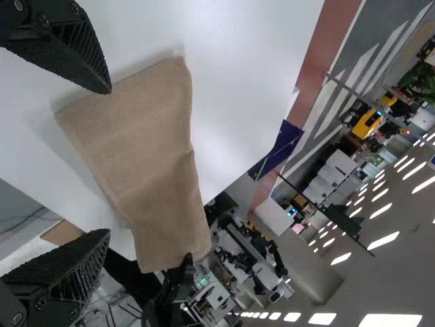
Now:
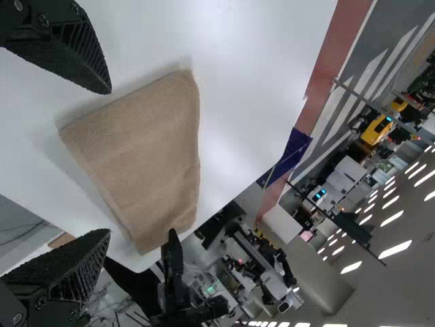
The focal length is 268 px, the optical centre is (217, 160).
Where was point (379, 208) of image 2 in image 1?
[369, 200]
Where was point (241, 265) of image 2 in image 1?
[234, 257]
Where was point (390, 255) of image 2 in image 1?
[378, 246]
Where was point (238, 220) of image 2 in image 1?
[231, 212]
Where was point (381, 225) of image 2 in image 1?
[370, 218]
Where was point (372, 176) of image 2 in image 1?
[362, 169]
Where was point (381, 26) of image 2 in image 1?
[373, 21]
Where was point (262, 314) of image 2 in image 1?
[253, 305]
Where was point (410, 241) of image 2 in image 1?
[397, 232]
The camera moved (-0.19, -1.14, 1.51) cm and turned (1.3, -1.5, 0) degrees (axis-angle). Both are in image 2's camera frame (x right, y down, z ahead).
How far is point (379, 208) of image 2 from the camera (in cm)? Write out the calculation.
Same point in image 1: (369, 200)
Lens distortion: small
Without the rotation = (369, 200) rotated by (-1.3, 1.5, 0) degrees = (379, 207)
Parallax in y = 207 - 208 = -1 px, too small to triangulate
Depth by eye ≈ 839.0 cm
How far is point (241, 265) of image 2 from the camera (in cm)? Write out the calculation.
Same point in image 1: (234, 257)
Lens distortion: small
Without the rotation = (234, 257) rotated by (-1.3, 1.5, 0) degrees = (241, 264)
Parallax in y = 264 - 265 = -1 px, too small to triangulate
Depth by eye ≈ 357.5 cm
